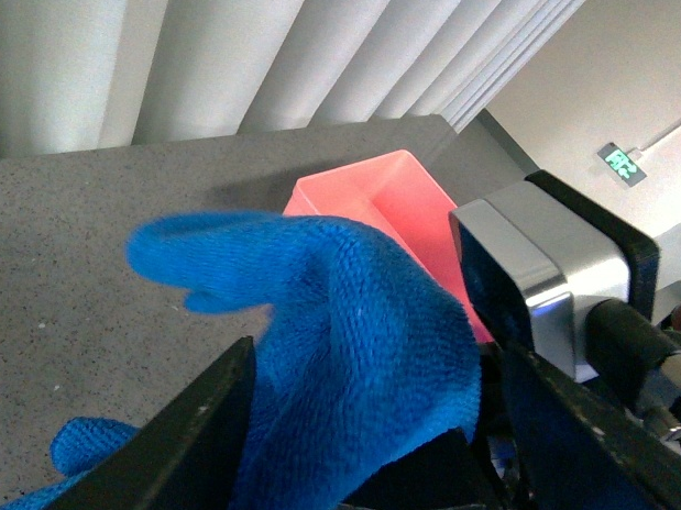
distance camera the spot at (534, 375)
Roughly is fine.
8 centimetres
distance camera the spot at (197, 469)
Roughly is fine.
7 centimetres
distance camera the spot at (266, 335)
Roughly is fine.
12 centimetres
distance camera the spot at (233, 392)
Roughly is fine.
8 centimetres
